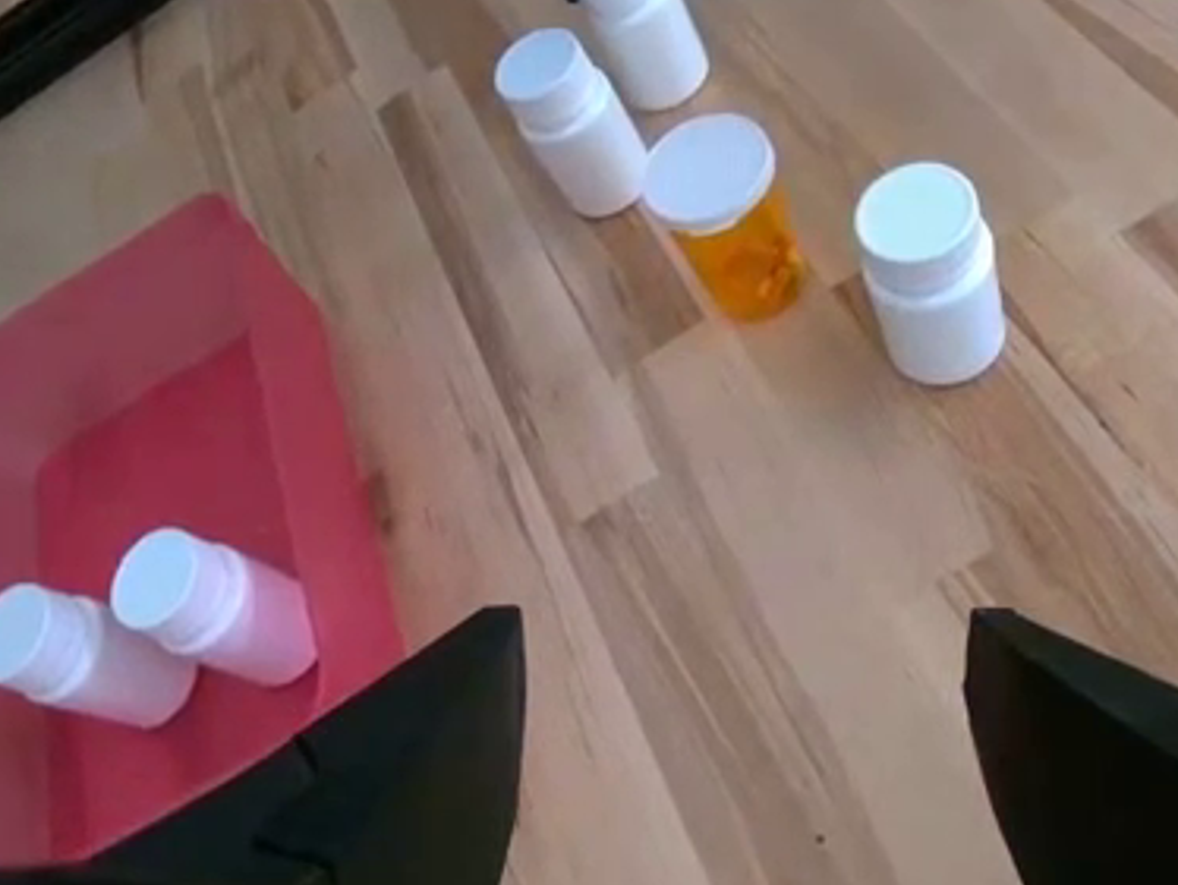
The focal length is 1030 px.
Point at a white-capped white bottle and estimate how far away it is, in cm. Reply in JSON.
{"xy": [200, 596], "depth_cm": 33.8}
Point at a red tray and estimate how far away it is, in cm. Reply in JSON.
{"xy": [137, 411], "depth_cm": 49.1}
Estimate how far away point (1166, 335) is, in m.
0.326
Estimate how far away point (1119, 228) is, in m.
0.348
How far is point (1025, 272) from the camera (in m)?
0.354
